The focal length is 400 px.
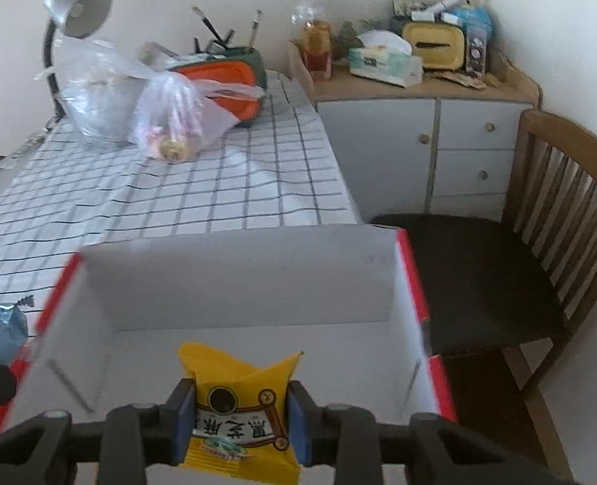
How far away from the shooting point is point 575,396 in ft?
2.64

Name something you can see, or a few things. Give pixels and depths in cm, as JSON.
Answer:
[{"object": "grey desk lamp", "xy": [71, 15], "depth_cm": 66.5}, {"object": "wooden slat-back chair", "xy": [564, 228], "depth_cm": 81.7}]

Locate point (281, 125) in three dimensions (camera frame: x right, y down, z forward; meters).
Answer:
(-0.029, -0.230, 0.771)

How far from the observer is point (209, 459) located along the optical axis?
0.379 ft

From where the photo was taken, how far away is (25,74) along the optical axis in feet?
3.11

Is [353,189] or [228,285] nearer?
[228,285]

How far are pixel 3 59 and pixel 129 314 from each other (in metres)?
1.11

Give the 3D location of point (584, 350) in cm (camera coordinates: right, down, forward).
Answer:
(71.7, 23.0, 78.6)

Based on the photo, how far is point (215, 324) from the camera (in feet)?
1.22

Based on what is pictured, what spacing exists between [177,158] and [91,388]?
46.4 cm

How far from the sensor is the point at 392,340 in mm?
340

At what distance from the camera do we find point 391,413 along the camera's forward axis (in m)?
0.30

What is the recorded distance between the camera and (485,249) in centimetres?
94.9

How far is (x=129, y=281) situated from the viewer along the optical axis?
337mm

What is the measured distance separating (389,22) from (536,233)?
2.232 ft

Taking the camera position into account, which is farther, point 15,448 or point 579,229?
point 579,229

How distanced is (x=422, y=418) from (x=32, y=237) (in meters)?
0.63

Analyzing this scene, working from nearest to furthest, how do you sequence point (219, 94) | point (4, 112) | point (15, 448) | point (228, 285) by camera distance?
1. point (15, 448)
2. point (228, 285)
3. point (219, 94)
4. point (4, 112)
